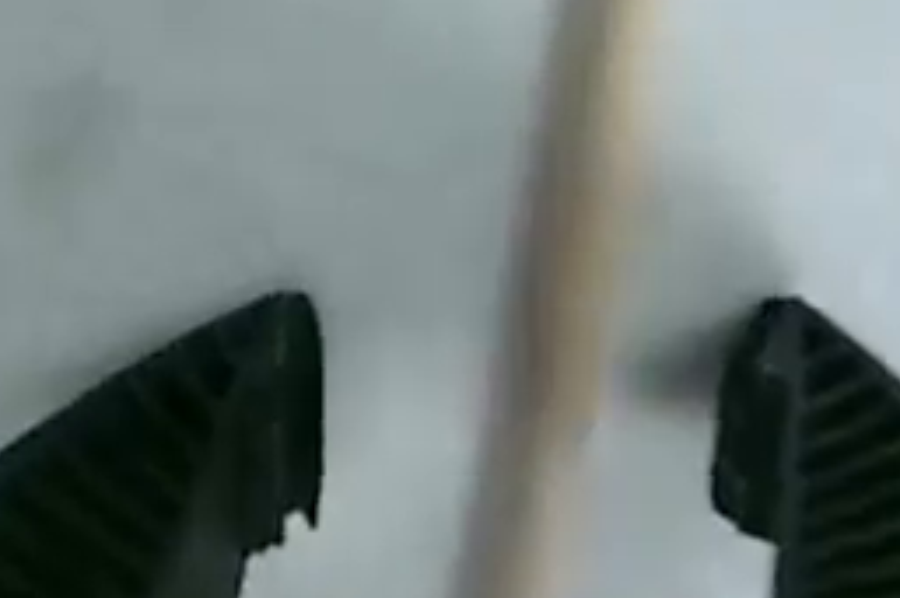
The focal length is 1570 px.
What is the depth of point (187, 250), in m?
0.140
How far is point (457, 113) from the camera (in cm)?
13.8
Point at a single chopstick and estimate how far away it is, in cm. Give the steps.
Pixel: (611, 19)
Edge pixels: (506, 328), (613, 347)
Size in the image = sqrt((613 - 506)**2 + (347 - 328)**2) = 109 px
Real size ~ 1.0 cm
Depth = focal length * real size / size in the image = 1570 * 1.0 / 109 = 14.4 cm
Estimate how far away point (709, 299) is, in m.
0.144
